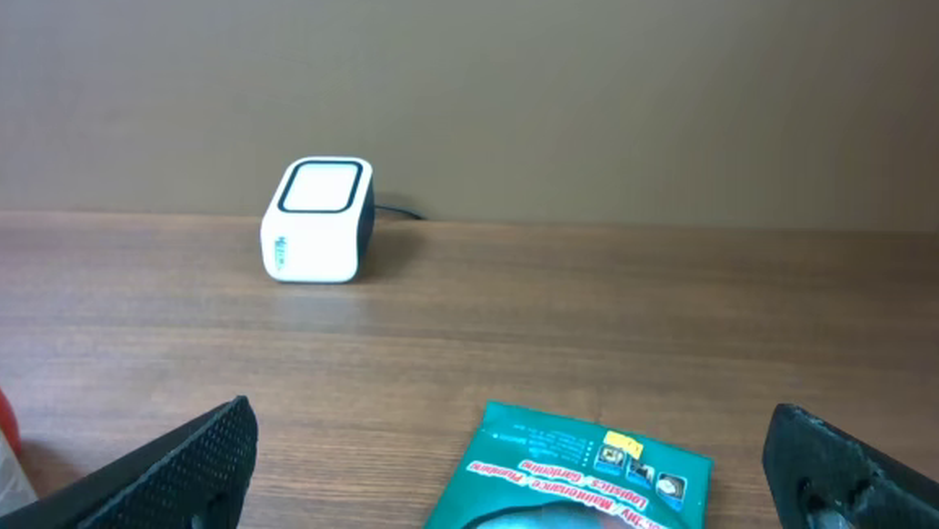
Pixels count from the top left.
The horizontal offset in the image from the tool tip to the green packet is 22 mm right.
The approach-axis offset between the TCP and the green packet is 133 mm.
